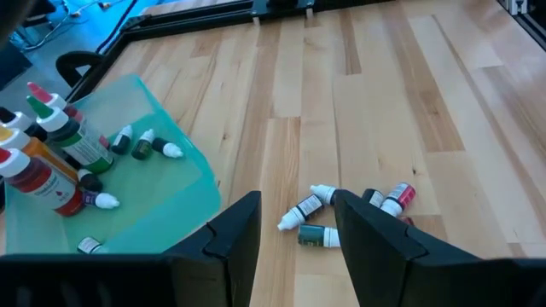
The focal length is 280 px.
The lateral move that lines the hand up with the bottle at x=29, y=175 is 26 cm to the left.
The depth of the bottle at x=29, y=175 is 28 cm.
